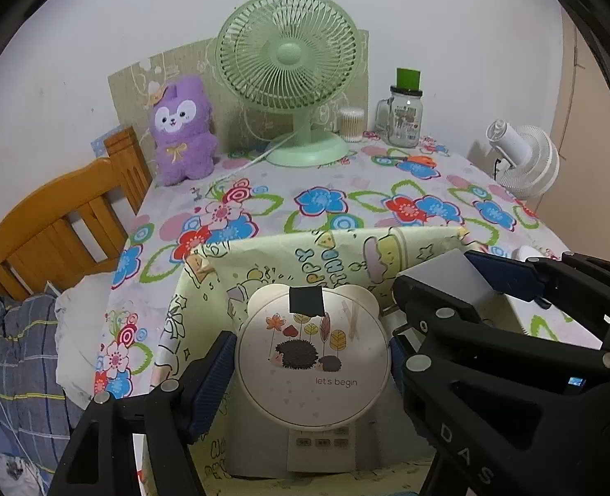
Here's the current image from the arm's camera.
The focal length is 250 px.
Query: i need the depth for the white remote control located at (x=321, y=447)
Answer in inches. Reply in plain English.
Result: The depth is 4.8 inches.
Query: I want to know how far the pale yellow fabric box located at (x=309, y=261) is from the camera. Answer in inches. Reply in plain English.
Result: Depth: 6.6 inches.
Query: Along the viewing direction, how far away is pixel (x=395, y=285) (inches)? Reply in plain English.
Result: 4.8 inches from the camera.
